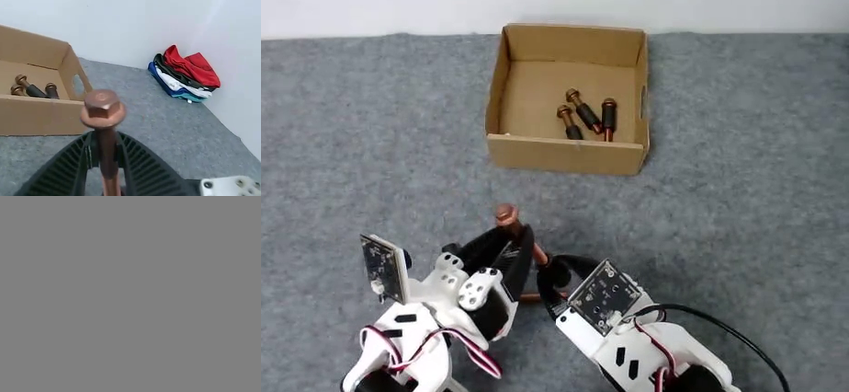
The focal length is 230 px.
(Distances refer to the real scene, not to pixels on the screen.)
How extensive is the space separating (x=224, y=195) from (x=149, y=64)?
0.623 metres

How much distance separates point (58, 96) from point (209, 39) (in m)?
0.534

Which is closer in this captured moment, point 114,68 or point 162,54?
point 114,68

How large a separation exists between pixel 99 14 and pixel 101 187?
15.20 inches

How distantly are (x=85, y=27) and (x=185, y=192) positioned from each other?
517 millimetres

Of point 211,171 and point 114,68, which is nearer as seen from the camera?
point 211,171

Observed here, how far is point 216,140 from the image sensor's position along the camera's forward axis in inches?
24.12

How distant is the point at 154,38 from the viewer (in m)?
0.686

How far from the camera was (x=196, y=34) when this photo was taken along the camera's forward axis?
77.1cm

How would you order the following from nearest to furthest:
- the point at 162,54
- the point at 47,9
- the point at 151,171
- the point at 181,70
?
the point at 151,171 < the point at 47,9 < the point at 181,70 < the point at 162,54

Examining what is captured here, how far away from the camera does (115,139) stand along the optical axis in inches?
4.49

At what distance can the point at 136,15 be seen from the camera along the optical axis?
1.958ft

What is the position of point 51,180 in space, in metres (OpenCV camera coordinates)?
(-0.031, 0.032, 0.089)

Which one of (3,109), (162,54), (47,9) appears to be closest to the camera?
(3,109)

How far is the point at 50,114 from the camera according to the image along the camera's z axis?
1.029ft

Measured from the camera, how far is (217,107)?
0.737 metres

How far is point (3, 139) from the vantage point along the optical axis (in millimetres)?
300

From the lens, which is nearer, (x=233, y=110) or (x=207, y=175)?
(x=207, y=175)

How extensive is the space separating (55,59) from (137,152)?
1.358ft

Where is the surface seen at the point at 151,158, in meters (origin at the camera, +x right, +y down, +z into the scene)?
(0.008, 0.025, 0.097)

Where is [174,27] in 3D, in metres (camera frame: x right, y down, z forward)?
(0.129, -0.208, 0.700)

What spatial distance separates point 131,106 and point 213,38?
393mm
